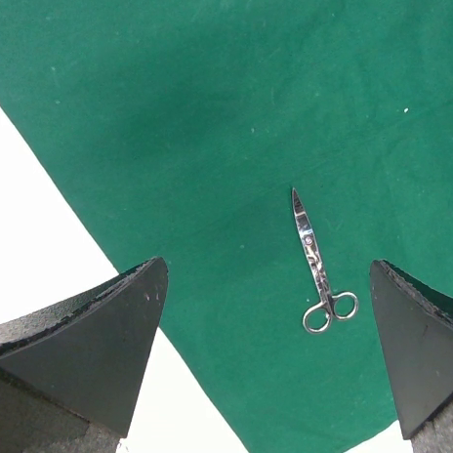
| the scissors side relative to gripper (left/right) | right |
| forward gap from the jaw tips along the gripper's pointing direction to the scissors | 7.6 cm |
